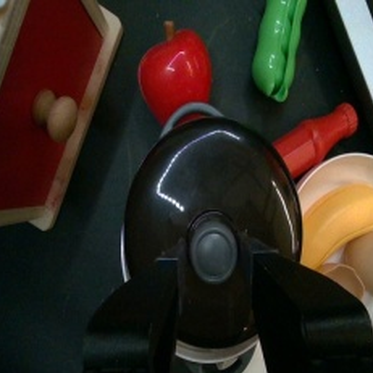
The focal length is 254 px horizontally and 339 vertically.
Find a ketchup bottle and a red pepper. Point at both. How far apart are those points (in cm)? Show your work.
Ketchup bottle: at (318, 138), depth ≈ 19.4 cm
Red pepper: at (175, 72), depth ≈ 17.2 cm
Offset across the image ≈ 11.2 cm
Depth offset = 19.4 - 17.2 = 2.2 cm
Straight-line distance = sqrt(offset across the image^2 + depth offset^2) = sqrt(11.2^2 + 2.2^2) = 11.4 cm
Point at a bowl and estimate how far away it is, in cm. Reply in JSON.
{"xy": [367, 175], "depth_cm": 20.2}
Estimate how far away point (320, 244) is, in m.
0.199
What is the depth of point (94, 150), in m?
0.214
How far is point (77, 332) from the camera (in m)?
0.224
